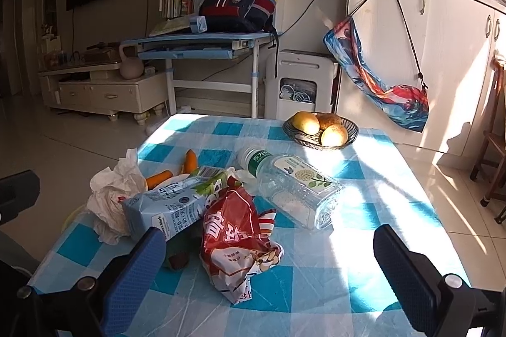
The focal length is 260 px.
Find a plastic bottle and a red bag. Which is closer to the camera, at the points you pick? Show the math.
Plastic bottle: at (289, 182), depth ≈ 29.9 cm
Red bag: at (238, 249), depth ≈ 21.9 cm
Compare the depths: 21.9 < 29.9
Closer: red bag
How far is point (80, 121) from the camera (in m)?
1.61
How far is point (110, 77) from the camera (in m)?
1.48
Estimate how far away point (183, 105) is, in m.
1.77
